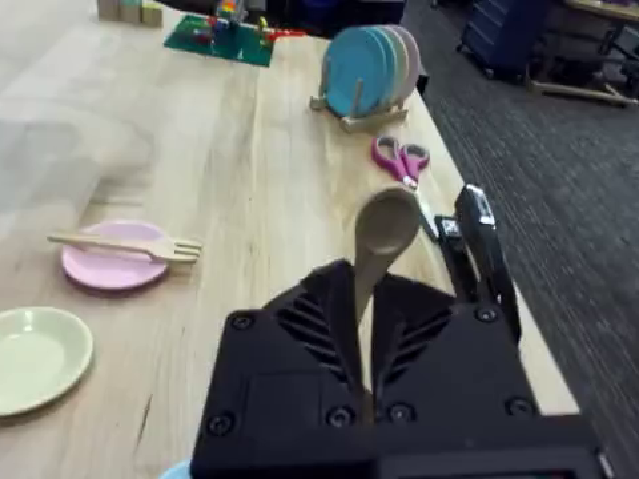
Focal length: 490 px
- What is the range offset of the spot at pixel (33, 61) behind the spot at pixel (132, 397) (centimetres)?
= 32
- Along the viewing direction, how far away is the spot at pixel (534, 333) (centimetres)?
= 42
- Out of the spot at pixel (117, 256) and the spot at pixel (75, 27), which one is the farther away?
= spot at pixel (75, 27)
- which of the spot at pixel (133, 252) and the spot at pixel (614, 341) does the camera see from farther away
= spot at pixel (614, 341)
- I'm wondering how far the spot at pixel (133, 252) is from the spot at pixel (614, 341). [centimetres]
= 174
